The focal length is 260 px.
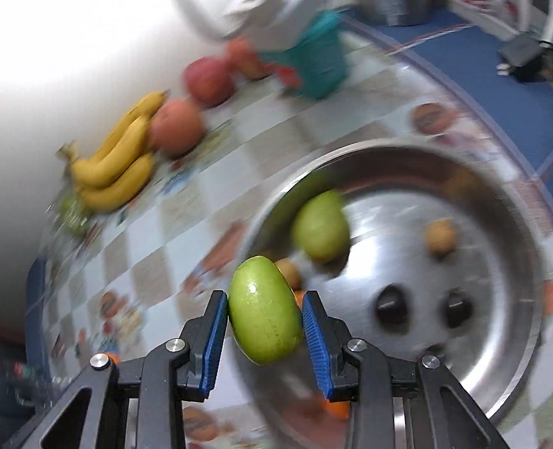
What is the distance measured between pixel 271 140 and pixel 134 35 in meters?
0.29

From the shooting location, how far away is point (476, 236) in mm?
149

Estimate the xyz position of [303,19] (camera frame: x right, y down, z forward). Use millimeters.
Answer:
(26, -179, 168)

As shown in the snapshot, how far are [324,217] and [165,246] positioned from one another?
18.5 centimetres

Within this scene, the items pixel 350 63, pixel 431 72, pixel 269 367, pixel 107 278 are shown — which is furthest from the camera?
pixel 107 278

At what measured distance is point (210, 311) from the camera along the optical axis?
0.10 m

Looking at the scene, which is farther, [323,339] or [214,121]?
[214,121]

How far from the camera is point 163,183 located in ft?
1.00

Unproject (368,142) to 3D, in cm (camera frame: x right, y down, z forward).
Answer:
(7.0, -6.3, 17.9)

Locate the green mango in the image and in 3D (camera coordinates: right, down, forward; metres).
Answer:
[266,315], at (-0.004, 0.041, 0.109)

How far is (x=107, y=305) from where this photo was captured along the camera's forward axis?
278 millimetres

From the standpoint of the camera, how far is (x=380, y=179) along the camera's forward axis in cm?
18.9

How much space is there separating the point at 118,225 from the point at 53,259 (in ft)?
1.06

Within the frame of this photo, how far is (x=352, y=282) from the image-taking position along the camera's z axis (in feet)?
0.59

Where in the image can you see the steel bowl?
(512,366)

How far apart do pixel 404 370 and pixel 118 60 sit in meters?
0.47

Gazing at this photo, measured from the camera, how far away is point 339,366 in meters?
0.07

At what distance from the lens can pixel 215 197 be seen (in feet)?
0.85

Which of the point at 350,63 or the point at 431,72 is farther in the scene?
the point at 350,63
